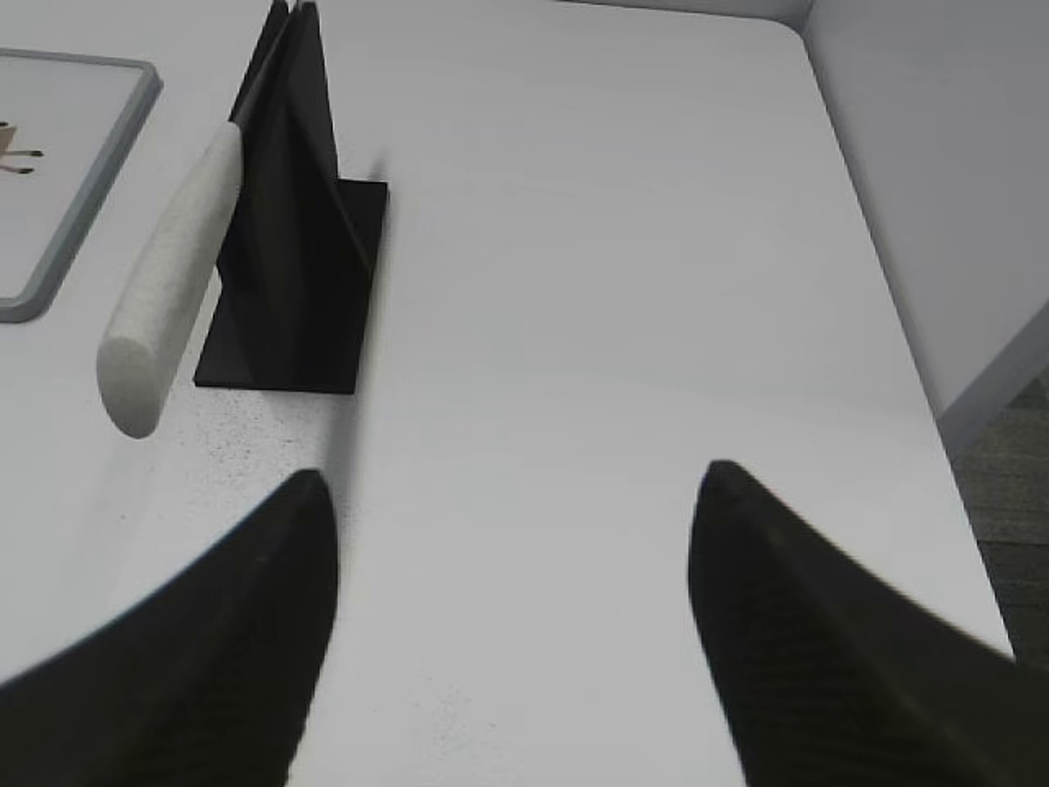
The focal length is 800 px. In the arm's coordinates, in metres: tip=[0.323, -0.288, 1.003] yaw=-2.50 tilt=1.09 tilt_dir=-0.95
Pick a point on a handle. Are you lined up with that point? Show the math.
Handle: at (151, 323)
Spot straight below the gripper: below the image
Gap right in the image ~ -0.105 m
Gap up in the image ~ 0.106 m
Image right, in the arm's axes = (cos(yaw), sin(yaw)) = (cos(-2.50), sin(-2.50)) = (-0.801, -0.598)
Image up, in the arm's axes = (-sin(yaw), cos(yaw)) = (0.598, -0.801)
Move = gap right * image right + gap up * image up = -0.105 * (-0.801, -0.598) + 0.106 * (0.598, -0.801) = (0.147, -0.022) m
New position = tip + move = (0.323, -0.288) + (0.147, -0.022) = (0.470, -0.310) m
Distance to move = sqrt(0.147**2 + (-0.022)**2) = 0.149 m
Lined up (within 0.02 m)? 0.149 >= 0.02, so no
